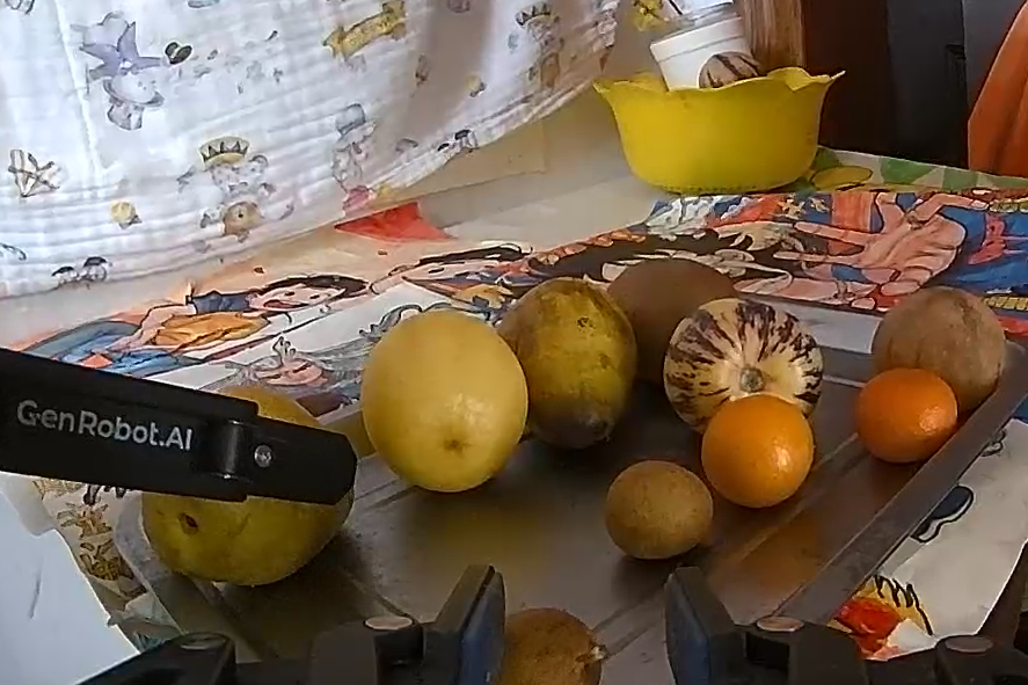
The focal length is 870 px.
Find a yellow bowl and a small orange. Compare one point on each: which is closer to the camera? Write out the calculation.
Yellow bowl: at (741, 138), depth ≈ 66.5 cm
Small orange: at (902, 410), depth ≈ 25.5 cm
Depths: 25.5 < 66.5
Closer: small orange
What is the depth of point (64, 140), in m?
0.43
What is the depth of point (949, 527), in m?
0.22
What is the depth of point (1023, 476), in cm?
24.1
